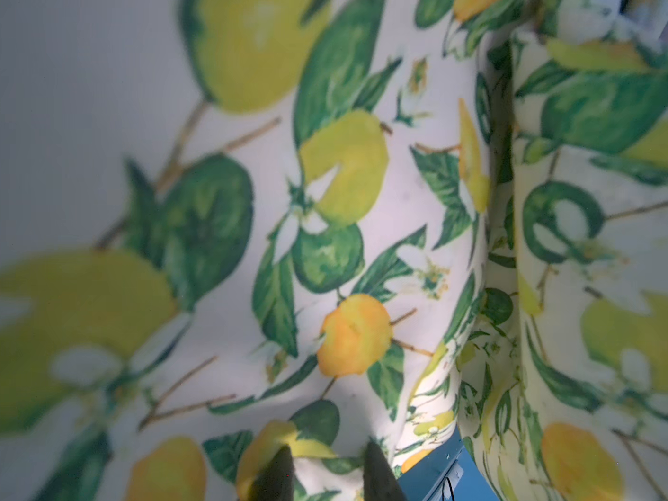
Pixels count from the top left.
For this image, determine the depth of the cloth at (x=347, y=209). Use m. Leave out the unit. 0.071
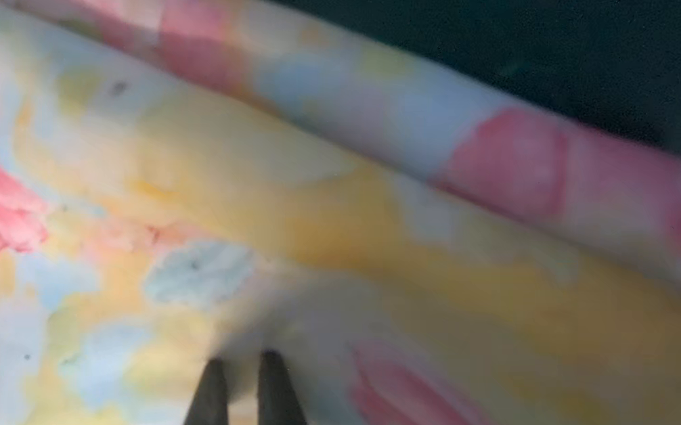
For this image, determine the depth of point (x=330, y=177). Use m. Leave out the unit. 0.071
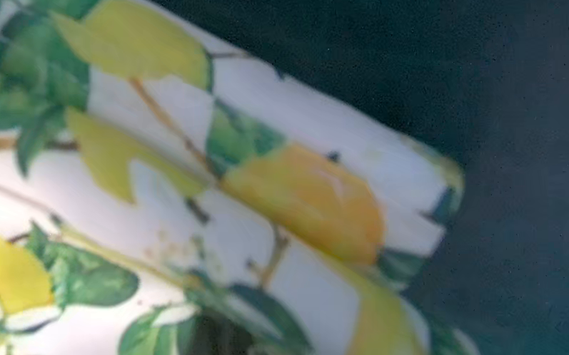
For this image, determine the depth of point (x=103, y=164). Use m. Leave out the unit. 0.079
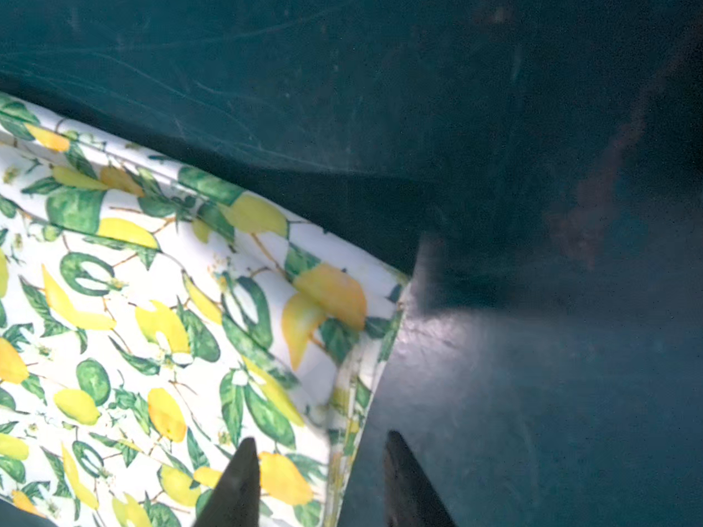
For this image, determine the depth of the lemon-print skirt at (x=67, y=281). Use m. Leave out the unit. 0.124
